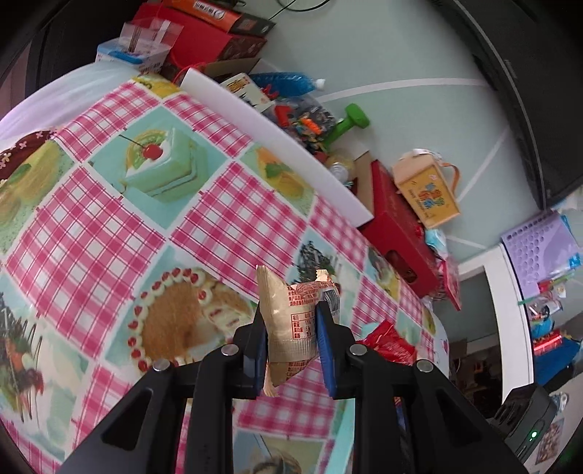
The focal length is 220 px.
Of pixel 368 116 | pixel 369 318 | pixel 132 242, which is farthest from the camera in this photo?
pixel 368 116

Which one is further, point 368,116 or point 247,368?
point 368,116

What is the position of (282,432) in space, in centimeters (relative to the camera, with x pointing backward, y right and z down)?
(-16.2, -0.8, 17.4)

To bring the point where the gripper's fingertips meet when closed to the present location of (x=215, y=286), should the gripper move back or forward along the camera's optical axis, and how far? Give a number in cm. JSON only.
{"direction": "forward", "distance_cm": 5.5}

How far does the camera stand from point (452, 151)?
1.532 feet

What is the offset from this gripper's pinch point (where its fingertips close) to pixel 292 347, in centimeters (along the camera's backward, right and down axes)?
(2.9, 0.1, 1.2)

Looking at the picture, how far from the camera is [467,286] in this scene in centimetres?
83.0

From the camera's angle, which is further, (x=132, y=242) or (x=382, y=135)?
(x=382, y=135)

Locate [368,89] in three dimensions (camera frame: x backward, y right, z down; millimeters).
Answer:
(-429, 197, -406)

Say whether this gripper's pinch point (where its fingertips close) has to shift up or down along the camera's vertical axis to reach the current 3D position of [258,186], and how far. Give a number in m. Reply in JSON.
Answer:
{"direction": "up", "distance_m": 0.109}

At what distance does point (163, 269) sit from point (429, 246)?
2.151ft

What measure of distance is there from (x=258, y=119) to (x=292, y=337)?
295 millimetres

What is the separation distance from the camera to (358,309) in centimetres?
30.2

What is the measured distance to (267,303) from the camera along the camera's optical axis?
4.17 inches

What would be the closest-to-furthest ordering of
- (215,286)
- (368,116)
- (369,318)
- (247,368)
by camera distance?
1. (247,368)
2. (215,286)
3. (369,318)
4. (368,116)

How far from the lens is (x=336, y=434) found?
0.195m

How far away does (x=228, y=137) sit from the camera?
0.240 metres

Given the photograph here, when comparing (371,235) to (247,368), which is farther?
(371,235)

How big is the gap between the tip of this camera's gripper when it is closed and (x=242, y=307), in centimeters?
8.0

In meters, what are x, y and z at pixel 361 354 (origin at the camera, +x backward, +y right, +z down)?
(-0.071, 0.025, 0.037)

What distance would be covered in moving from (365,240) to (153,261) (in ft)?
1.052

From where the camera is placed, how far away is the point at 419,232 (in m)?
0.510

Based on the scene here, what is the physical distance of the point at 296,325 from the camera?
0.104m

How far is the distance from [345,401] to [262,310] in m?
0.213

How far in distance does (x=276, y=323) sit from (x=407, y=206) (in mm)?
593

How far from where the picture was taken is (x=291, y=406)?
0.595ft

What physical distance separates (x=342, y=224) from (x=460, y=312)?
47.47 inches
